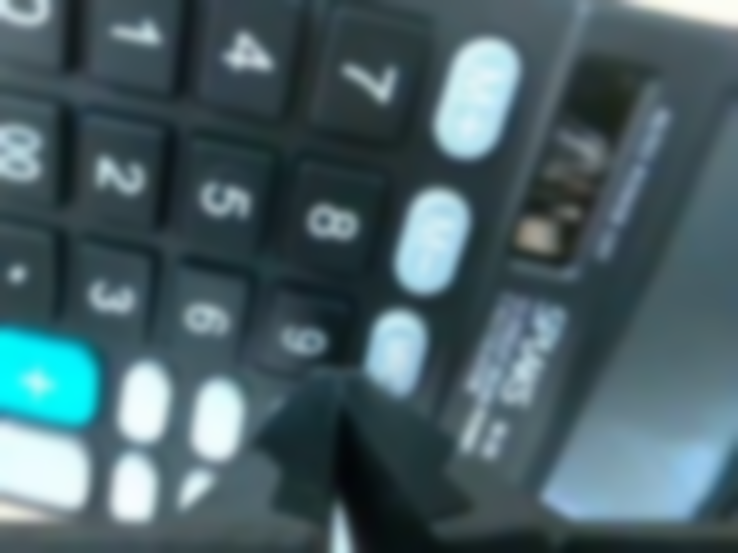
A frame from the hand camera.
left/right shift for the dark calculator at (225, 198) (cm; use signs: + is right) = -2.0
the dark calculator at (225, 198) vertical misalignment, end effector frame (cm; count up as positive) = 3.6
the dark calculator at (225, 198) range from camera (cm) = 10.1
